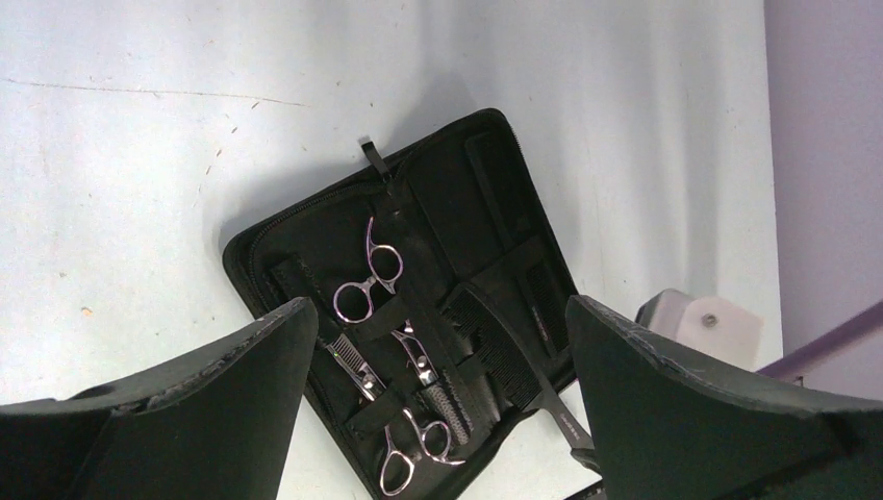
Looking at the image, is the black comb at x=501, y=353 situated on the gripper's left or right?
A) right
B) left
A) right
Fingertips to the case at x=446, y=195: how far?
A) 169 millimetres
B) 30 millimetres
C) 94 millimetres
D) 53 millimetres
A) 169 millimetres
How far forward, along the gripper's axis, is the black comb at x=501, y=353 from the tips of the jaws?
A) 75 millimetres
B) 26 millimetres
C) 45 millimetres
A) 75 millimetres
